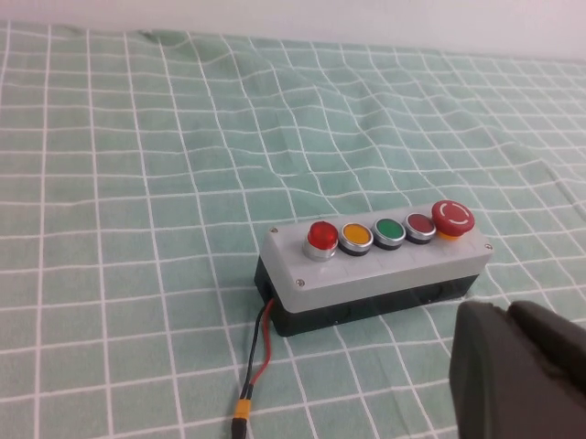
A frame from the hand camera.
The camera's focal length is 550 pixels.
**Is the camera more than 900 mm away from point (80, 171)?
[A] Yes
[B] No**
B

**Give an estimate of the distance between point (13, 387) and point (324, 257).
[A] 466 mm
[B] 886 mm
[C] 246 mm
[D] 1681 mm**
C

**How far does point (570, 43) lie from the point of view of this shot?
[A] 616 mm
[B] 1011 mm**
B

